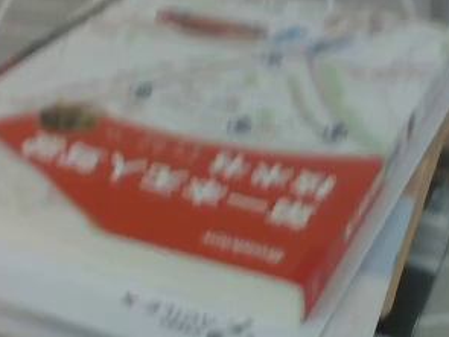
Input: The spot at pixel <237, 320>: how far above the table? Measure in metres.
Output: 0.017m
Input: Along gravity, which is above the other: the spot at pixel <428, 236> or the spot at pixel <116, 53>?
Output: The spot at pixel <116, 53>
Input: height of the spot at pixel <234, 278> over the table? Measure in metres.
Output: 0.026m
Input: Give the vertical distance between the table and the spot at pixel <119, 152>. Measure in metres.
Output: 0.029m
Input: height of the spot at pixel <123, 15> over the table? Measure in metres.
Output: 0.028m
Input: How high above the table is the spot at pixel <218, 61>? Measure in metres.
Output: 0.029m
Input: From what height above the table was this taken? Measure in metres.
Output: 0.212m
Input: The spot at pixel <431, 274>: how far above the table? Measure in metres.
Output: 0.000m
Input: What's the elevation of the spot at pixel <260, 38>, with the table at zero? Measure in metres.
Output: 0.029m
